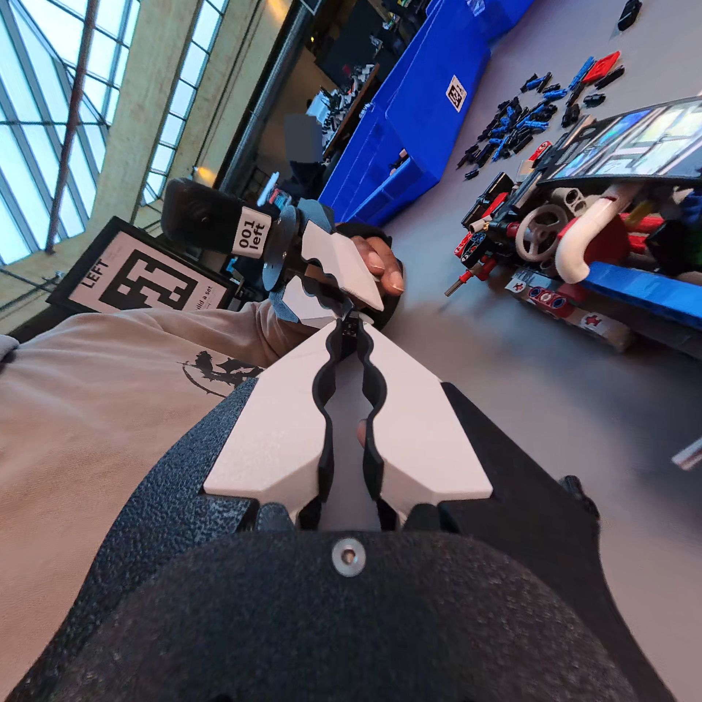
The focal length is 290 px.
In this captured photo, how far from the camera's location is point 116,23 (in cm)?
416.8

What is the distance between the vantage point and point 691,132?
78 mm

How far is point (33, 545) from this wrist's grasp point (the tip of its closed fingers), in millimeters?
231

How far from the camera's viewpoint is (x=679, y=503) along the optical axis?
0.094 meters

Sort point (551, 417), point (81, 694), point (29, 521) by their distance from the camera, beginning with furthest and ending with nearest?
1. point (29, 521)
2. point (551, 417)
3. point (81, 694)

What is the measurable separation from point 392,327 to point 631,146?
8.65 inches

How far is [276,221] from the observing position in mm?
260

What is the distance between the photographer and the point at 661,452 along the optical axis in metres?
0.103

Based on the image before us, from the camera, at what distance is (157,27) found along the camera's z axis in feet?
11.988

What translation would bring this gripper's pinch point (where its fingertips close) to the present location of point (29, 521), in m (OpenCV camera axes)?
(-0.199, 0.120, 0.030)

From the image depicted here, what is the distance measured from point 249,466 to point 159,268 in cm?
83.5

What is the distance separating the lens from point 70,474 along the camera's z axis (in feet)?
0.678

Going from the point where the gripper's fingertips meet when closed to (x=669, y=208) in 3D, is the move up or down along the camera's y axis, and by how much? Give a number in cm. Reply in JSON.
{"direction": "up", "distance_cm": 3.3}

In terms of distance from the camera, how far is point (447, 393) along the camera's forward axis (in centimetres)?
9.0

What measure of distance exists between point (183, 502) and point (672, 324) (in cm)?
16.5

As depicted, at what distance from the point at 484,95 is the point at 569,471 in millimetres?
482

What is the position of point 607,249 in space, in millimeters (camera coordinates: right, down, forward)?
(98, -39, 112)

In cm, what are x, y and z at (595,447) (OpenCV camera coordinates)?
(9.9, 3.9, 11.9)

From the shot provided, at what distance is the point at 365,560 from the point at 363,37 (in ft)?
23.309

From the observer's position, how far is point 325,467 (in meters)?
0.071

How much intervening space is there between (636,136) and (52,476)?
1.139 feet

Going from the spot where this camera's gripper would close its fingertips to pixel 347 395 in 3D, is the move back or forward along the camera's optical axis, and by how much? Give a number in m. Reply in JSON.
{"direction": "forward", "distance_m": 0.160}

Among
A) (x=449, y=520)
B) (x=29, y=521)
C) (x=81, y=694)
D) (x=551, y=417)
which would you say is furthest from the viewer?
(x=29, y=521)

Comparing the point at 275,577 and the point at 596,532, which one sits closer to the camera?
the point at 275,577

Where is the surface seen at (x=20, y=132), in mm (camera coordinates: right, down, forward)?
(-4473, -2963, 3988)

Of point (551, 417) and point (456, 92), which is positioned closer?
point (551, 417)

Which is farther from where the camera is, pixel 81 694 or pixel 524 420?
pixel 524 420
